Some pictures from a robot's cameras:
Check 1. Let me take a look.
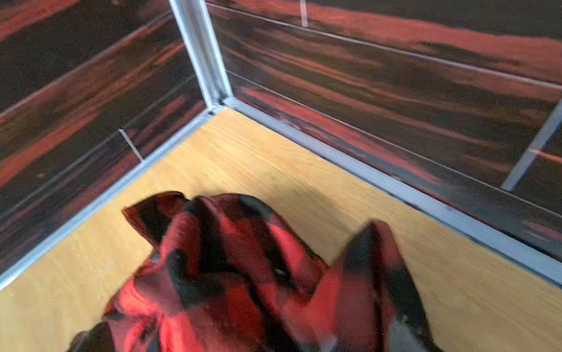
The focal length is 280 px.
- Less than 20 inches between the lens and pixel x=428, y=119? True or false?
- true
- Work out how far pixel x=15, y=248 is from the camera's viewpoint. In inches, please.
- Pixel x=15, y=248 sits about 15.0 inches away.
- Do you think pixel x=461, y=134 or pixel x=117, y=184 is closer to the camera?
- Pixel x=461, y=134 is the nearer one.
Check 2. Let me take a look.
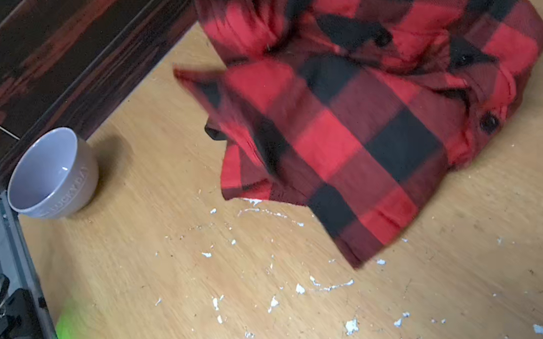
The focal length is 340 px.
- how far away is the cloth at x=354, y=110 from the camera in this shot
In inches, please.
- Somewhere near 10.4 inches.
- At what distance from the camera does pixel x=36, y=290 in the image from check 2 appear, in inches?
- It's roughly 15.4 inches from the lens.
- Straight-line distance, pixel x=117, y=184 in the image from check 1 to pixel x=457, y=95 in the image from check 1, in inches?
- 17.6 inches
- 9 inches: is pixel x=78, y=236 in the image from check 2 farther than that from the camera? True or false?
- true
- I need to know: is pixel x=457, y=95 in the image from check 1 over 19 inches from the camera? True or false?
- false
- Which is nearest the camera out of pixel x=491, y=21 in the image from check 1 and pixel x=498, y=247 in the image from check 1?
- That's pixel x=491, y=21 in the image from check 1.
